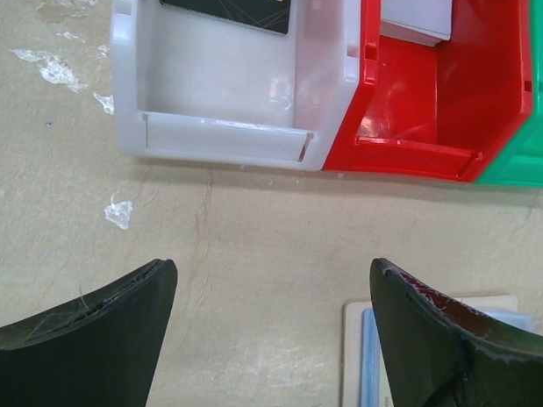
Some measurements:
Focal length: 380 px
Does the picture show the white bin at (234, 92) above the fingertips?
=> Yep.
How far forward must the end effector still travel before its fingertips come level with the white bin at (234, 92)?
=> The white bin at (234, 92): 145 mm.
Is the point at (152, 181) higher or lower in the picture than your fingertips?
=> The point at (152, 181) is higher in the picture.
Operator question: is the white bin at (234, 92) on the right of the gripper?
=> nope
